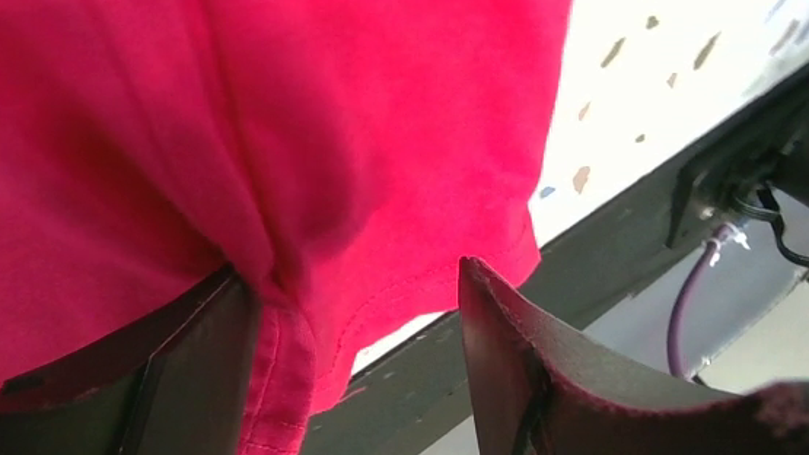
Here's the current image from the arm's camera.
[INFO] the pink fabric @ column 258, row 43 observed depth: 0.112 m
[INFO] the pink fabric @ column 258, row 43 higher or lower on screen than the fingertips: higher
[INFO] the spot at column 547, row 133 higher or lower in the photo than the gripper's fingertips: higher
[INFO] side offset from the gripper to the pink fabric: 0.018 m to the left
